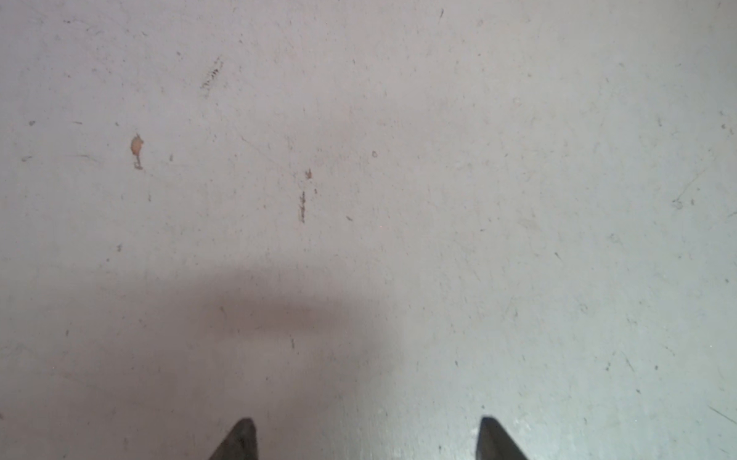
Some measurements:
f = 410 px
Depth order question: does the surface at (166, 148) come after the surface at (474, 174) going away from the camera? No.
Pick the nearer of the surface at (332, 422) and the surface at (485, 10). The surface at (332, 422).
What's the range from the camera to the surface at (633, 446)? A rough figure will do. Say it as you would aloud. Six inches.
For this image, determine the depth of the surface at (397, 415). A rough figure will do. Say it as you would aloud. Six inches.
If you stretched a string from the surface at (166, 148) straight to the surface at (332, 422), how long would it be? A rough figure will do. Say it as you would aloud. Four inches.
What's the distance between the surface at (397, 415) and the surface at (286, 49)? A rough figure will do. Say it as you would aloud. Five inches.
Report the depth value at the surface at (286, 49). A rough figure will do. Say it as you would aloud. Six inches.
